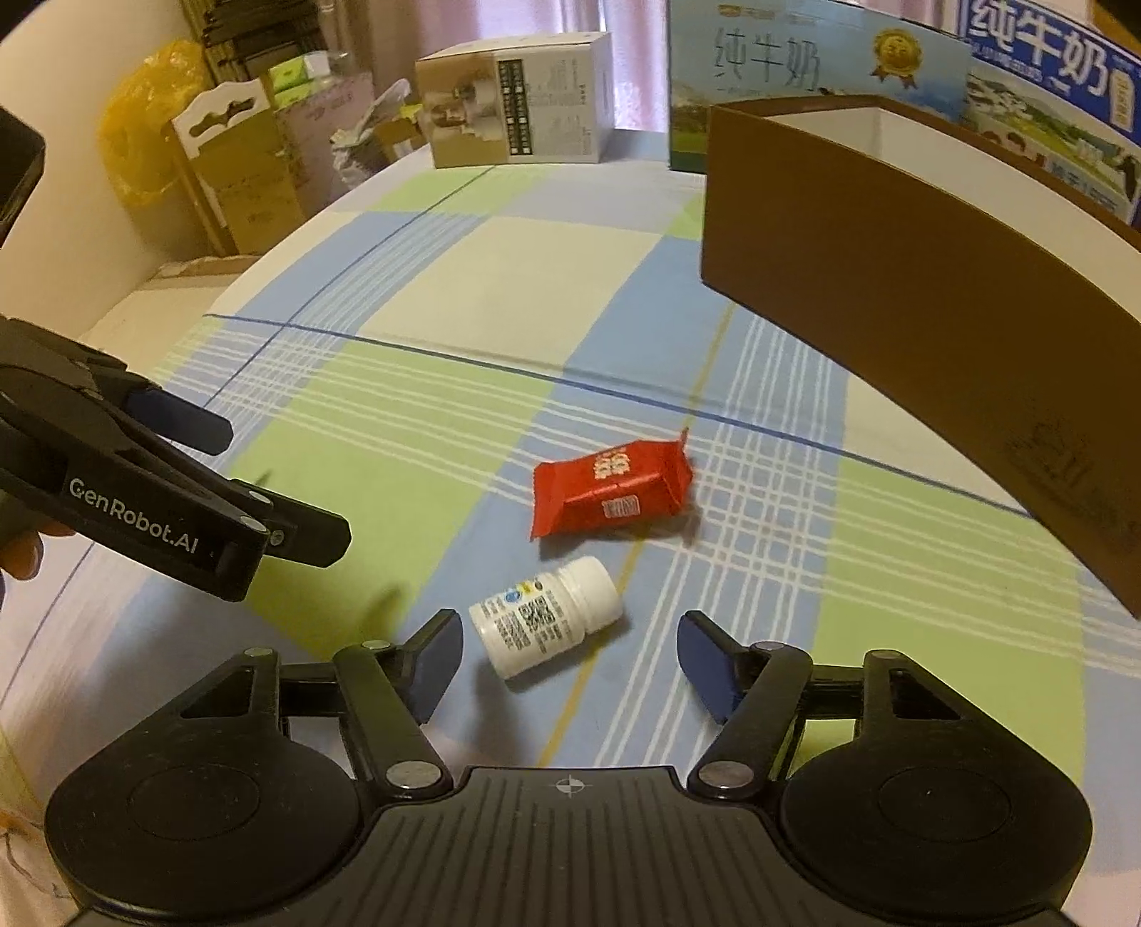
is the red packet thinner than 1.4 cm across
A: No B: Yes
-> A
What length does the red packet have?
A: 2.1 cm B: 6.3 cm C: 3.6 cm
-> B
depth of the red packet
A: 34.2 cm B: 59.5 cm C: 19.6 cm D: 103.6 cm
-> C
